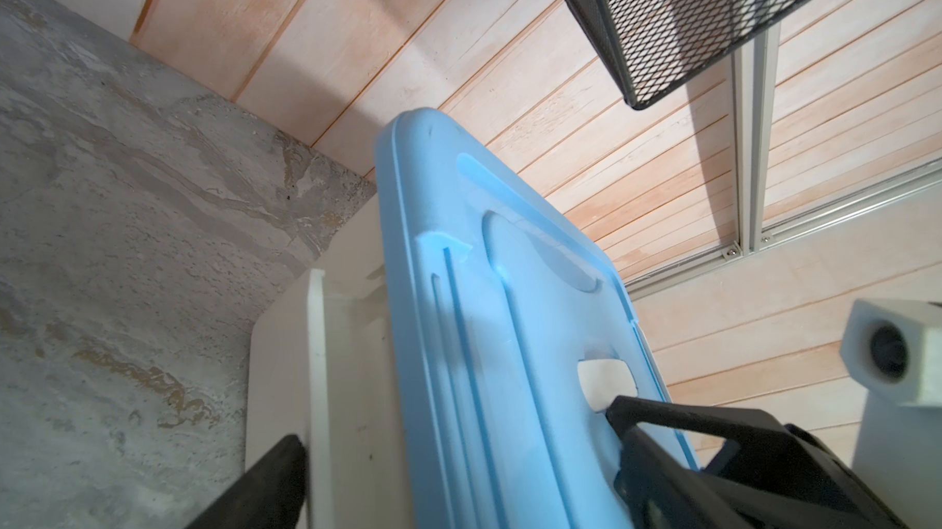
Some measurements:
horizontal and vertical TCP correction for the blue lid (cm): 2 to the right and 1 up
